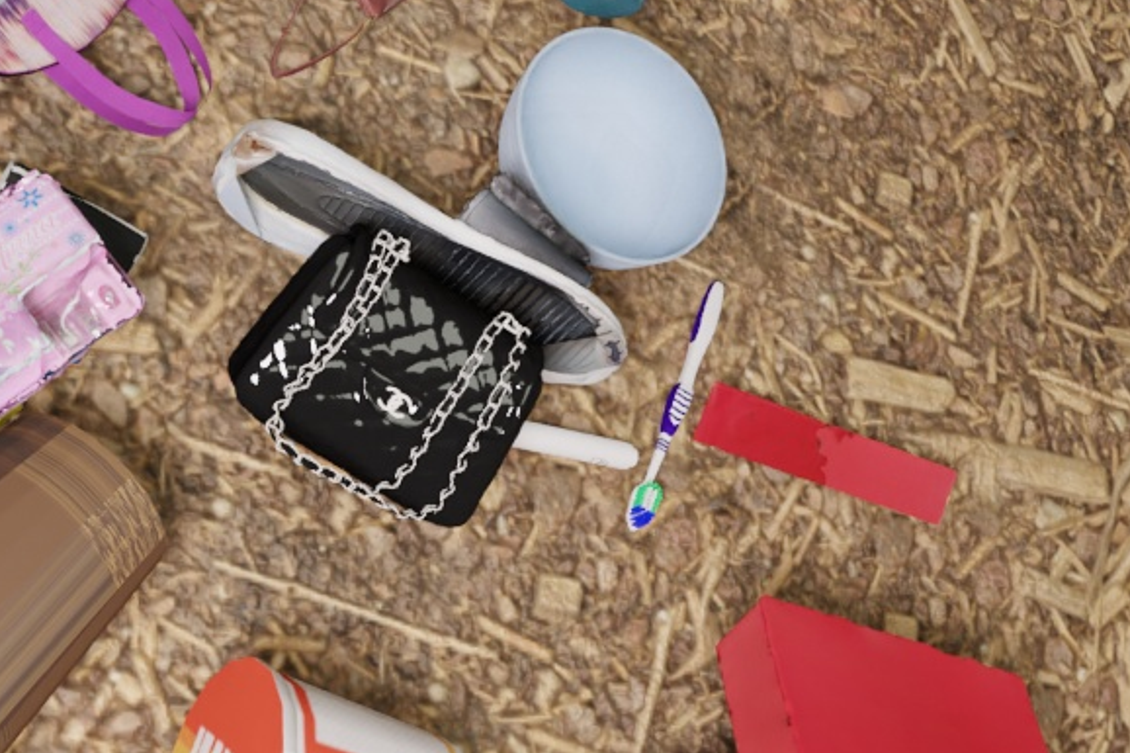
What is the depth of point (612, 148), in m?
1.073
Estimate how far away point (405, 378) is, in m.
0.914
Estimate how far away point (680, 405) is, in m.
1.132
